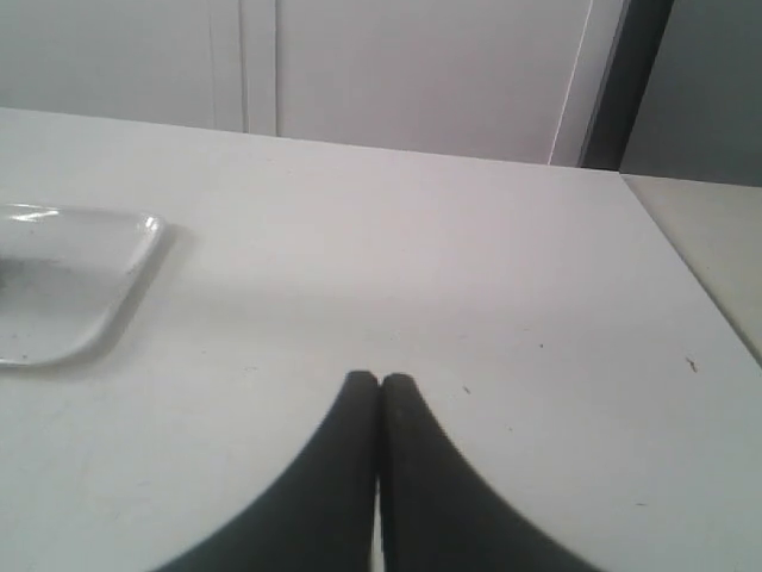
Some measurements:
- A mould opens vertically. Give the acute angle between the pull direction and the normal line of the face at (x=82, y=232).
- 1°
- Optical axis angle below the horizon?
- 34°
